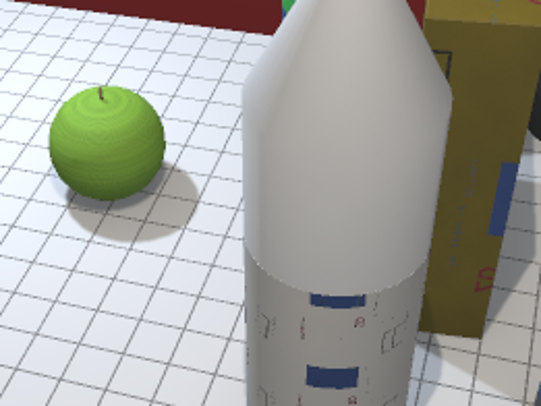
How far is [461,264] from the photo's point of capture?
0.61 meters

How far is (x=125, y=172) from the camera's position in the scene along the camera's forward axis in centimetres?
70.2

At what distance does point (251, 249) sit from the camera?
0.47m

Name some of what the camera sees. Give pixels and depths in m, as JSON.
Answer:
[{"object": "box", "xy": [486, 79], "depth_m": 0.524}, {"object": "bottle", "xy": [338, 210], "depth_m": 0.426}]

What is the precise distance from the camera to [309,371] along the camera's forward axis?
0.50 m

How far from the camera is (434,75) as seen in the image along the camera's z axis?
423 mm

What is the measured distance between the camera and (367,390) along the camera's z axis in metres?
0.51

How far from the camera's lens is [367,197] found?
0.42m
